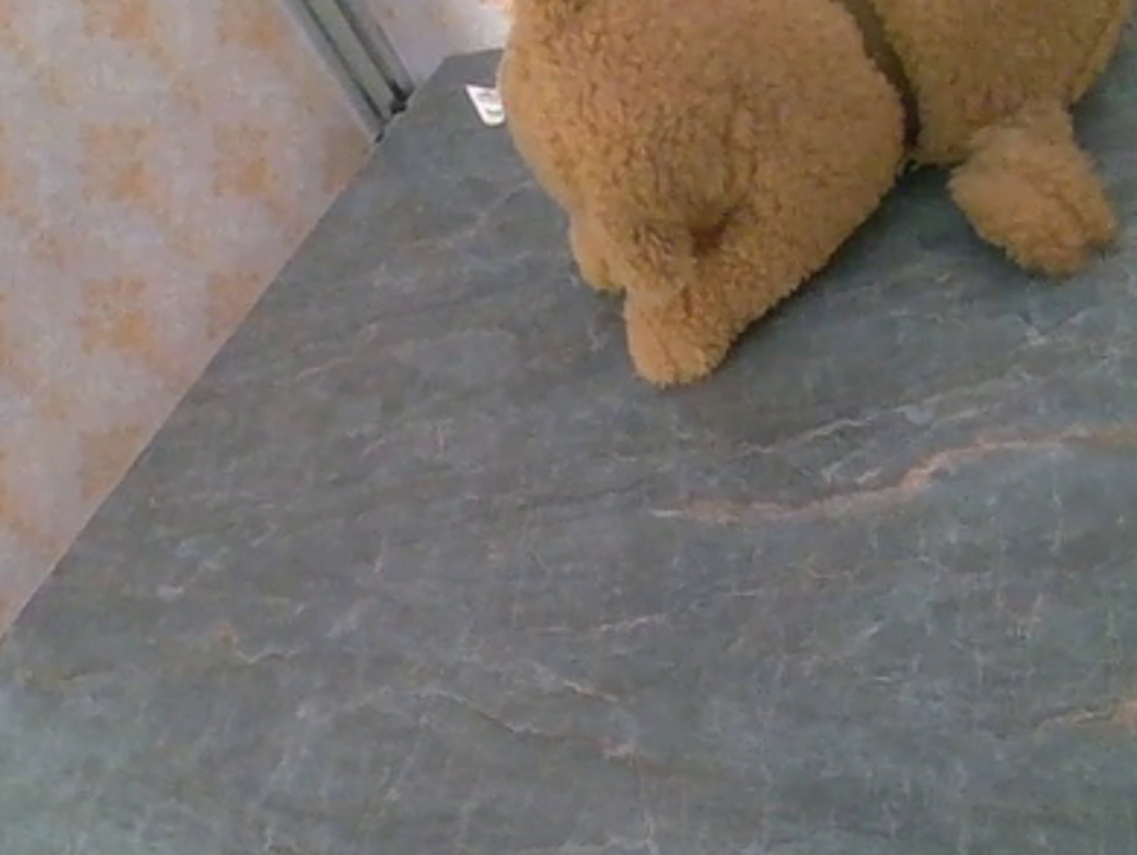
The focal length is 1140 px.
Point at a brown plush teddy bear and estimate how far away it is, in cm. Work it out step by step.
Location: (718, 109)
Endpoints: (517, 148), (1077, 148)
Apparent span = 1077 - 517 = 560 px
Actual span ≈ 20.4 cm
Distance = focal length * actual span / apparent span = 1140 * 20.4 / 560 = 41.5 cm
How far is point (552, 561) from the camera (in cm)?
46.1
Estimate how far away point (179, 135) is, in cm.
73.3
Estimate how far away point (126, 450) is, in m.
0.76
